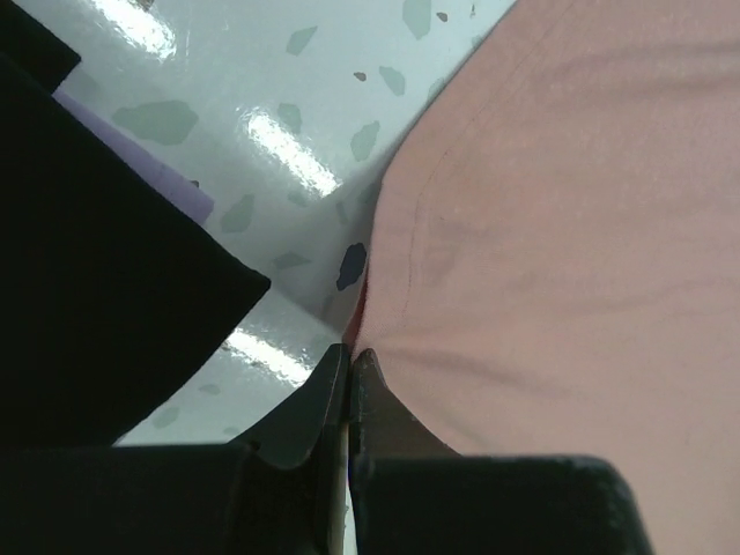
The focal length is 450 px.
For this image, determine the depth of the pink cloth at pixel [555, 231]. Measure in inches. approximately 8.8 in
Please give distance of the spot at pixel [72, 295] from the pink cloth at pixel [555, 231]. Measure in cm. approximately 20.2 cm
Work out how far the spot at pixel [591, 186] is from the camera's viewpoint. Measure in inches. approximately 8.8 in
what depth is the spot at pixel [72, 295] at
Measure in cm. approximately 10.7 cm
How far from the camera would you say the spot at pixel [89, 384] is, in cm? approximately 11.7 cm
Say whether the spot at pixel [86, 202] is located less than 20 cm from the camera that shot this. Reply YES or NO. YES
